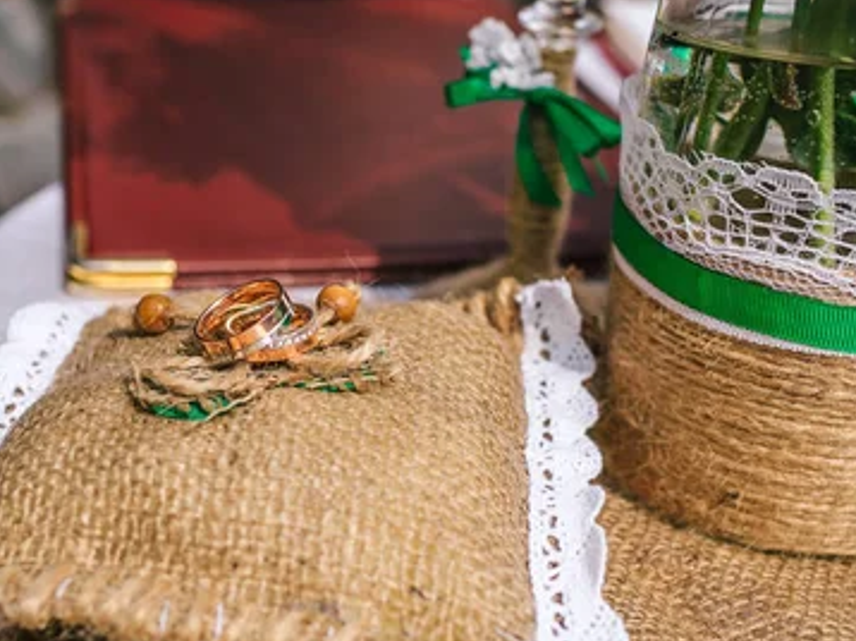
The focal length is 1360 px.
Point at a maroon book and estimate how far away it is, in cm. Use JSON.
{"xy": [280, 142], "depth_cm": 51.5}
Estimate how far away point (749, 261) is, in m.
0.31
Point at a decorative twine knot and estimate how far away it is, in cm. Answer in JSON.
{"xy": [249, 381], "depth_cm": 31.0}
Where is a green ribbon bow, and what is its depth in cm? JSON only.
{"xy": [563, 125], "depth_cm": 36.9}
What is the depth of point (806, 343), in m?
0.31
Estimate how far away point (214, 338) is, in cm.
32.6
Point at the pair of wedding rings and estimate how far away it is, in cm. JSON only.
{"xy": [257, 326], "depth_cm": 31.6}
